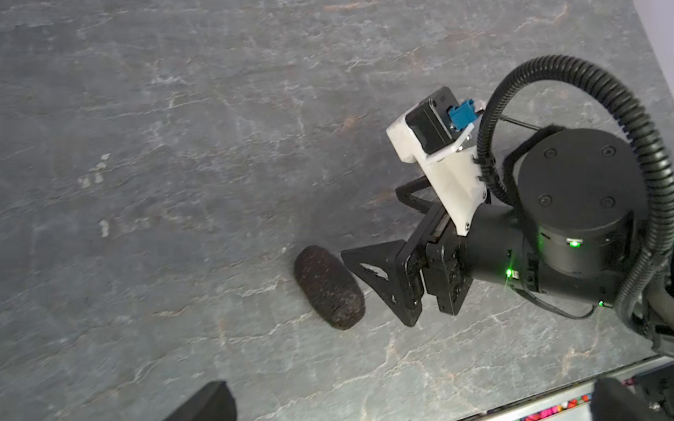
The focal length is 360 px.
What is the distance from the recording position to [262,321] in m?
0.38

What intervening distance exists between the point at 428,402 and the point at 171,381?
0.25m

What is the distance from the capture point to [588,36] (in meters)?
0.61

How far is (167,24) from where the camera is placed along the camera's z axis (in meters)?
0.46

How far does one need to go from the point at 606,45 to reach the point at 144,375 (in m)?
0.85

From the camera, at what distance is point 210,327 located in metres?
0.38

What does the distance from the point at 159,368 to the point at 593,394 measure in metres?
0.36

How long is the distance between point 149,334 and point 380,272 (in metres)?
0.21

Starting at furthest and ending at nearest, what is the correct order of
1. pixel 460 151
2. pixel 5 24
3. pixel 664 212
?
pixel 5 24 > pixel 460 151 > pixel 664 212

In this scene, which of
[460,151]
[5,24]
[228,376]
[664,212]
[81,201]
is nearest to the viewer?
[664,212]

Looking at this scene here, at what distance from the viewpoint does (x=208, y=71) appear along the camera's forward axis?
1.483ft

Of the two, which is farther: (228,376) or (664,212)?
(228,376)

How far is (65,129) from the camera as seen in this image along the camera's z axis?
40.9 cm

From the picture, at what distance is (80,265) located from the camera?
0.38 m

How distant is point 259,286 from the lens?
1.287ft

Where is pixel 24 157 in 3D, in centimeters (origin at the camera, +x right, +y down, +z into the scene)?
(-28.2, -4.7, 39.5)

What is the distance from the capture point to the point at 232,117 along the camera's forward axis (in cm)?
44.1

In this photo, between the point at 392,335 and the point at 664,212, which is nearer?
the point at 664,212

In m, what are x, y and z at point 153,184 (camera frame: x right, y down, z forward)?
(-0.179, -0.026, 0.406)

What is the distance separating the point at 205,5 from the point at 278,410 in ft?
1.45

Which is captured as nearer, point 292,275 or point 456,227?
point 456,227

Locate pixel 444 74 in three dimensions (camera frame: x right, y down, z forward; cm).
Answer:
(16.3, -19.1, 51.7)

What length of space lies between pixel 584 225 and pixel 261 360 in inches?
12.36
